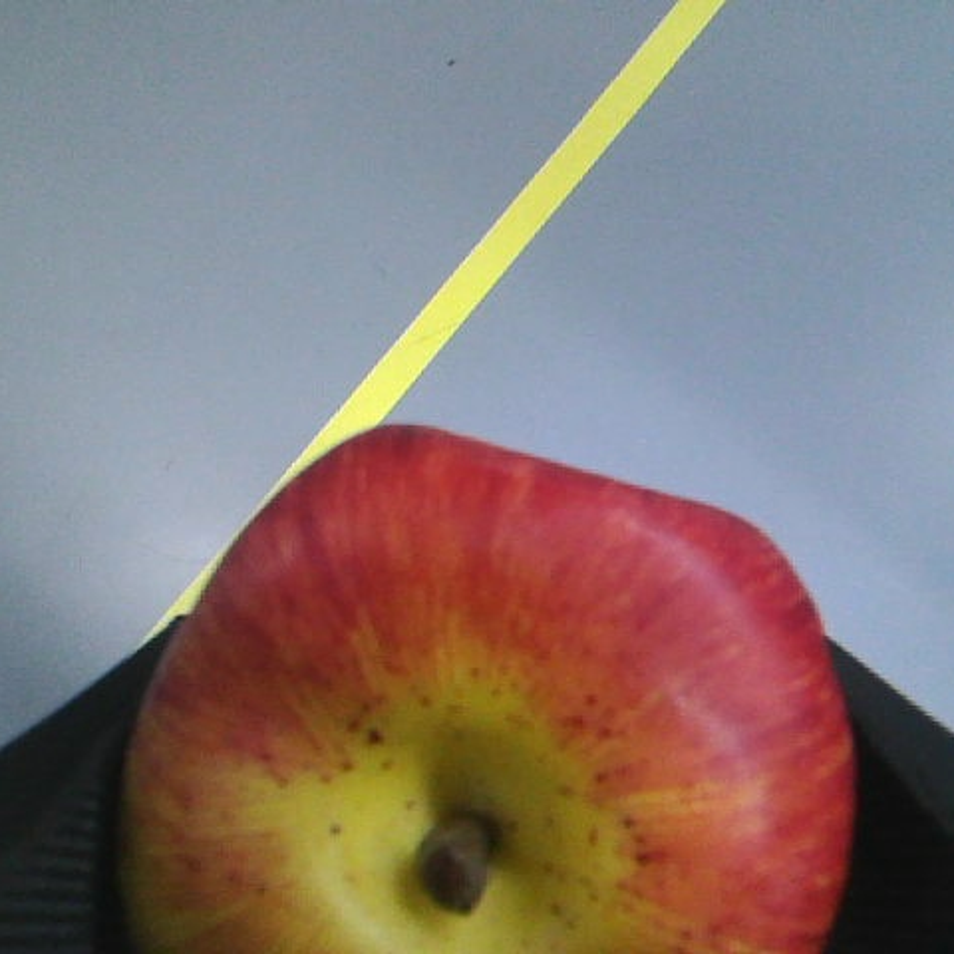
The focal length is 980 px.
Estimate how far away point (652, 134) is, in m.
1.33
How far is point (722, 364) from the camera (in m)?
1.20
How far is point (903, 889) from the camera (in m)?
0.08
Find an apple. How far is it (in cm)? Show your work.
Location: (483, 674)
Edge pixels: (152, 689), (837, 689)
Apparent span = 837 − 152 = 685 px
True span ≈ 6.0 cm
Depth = focal length × true span / apparent span = 980 × 6.0 / 685 = 8.6 cm
